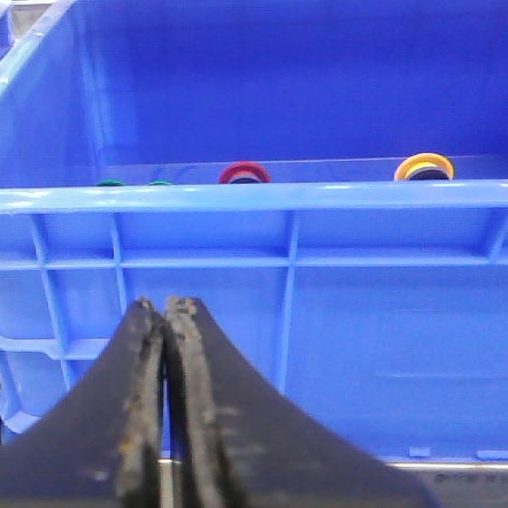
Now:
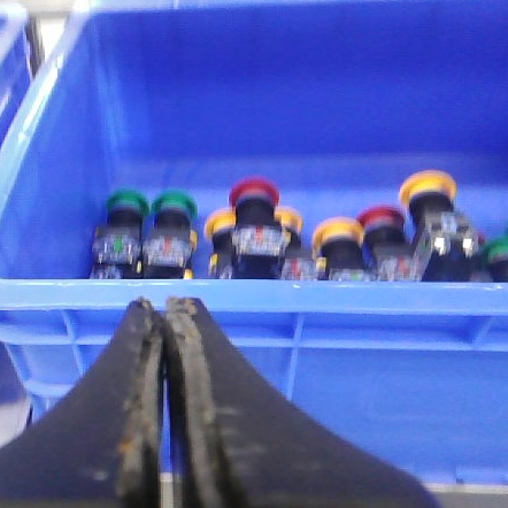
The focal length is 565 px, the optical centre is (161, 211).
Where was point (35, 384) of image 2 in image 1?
[0, 340]
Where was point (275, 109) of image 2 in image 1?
[264, 104]
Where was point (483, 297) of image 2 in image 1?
[499, 193]
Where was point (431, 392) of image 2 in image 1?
[446, 333]
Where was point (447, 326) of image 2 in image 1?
[461, 238]
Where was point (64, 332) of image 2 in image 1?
[34, 257]
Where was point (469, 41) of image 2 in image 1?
[457, 30]
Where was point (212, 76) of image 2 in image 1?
[199, 69]
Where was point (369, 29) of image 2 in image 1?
[357, 17]
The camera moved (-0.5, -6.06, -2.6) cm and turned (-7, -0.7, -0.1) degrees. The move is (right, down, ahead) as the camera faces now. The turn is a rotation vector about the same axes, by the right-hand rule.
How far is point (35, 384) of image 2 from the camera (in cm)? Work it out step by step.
In image 1: (0, 340)
Lens distortion: small
Corrected for the turn = (0, 340) rotated by (7, 0.7, 0.1) degrees = (10, 268)
Disparity in y = 268 - 384 = -116 px
Pixels from centre = 268 - 211 = 57 px
Depth = (focal length * move down - pixels from centre * move ahead) / disparity = (565 * (-6.06) - 57 * (-2.6)) / (-116) = (-3423.9 - (-148.2)) / (-116) = -3275.7 / (-116) = 28.2 cm
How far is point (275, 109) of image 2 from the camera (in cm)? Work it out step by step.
In image 1: (264, 104)
Lens distortion: small
Corrected for the turn = (264, 104) rotated by (7, 0.7, 0.1) degrees = (275, 30)
Disparity in y = 30 - 109 = -79 px
Pixels from centre = 30 - 211 = -181 px
Depth = (focal length * move down - pixels from centre * move ahead) / disparity = (565 * (-6.06) - (-181) * (-2.6)) / (-79) = (-3423.9 - 470.6) / (-79) = -3894.5 / (-79) = 49.3 cm
